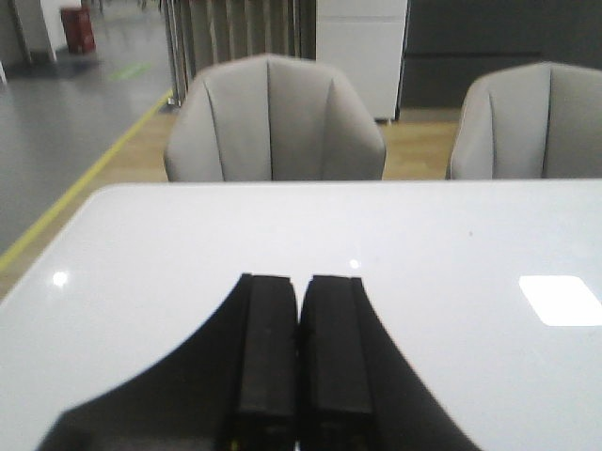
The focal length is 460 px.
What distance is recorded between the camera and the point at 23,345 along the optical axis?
19.98 inches

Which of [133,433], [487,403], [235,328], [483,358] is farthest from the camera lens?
[483,358]

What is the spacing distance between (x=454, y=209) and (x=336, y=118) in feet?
1.280

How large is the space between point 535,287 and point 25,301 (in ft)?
2.078

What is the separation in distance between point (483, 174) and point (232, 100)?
22.59 inches

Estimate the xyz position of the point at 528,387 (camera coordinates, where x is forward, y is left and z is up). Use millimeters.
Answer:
(455, -221, -179)

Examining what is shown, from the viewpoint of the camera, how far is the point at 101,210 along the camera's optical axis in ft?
2.483

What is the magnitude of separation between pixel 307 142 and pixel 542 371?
2.390 ft

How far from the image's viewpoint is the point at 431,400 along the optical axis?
0.074m

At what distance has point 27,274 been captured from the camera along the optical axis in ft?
2.008

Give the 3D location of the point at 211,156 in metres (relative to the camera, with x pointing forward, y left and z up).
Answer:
(1.038, 0.204, 0.109)

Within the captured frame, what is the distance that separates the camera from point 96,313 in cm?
55.0

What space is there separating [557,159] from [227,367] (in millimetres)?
1107

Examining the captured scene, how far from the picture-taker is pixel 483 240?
68.1 cm

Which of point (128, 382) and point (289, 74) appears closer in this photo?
point (128, 382)

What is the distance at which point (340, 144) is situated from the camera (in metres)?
1.050

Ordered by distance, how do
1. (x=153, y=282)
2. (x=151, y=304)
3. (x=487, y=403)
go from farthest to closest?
(x=153, y=282)
(x=151, y=304)
(x=487, y=403)

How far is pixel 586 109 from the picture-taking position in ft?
3.227

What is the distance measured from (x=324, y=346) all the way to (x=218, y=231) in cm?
63.2

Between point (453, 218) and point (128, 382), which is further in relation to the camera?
point (453, 218)

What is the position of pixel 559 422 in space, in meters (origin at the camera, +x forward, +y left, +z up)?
(0.422, -0.234, -0.198)

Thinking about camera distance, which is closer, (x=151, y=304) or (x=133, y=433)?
(x=133, y=433)

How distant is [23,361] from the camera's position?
19.20 inches
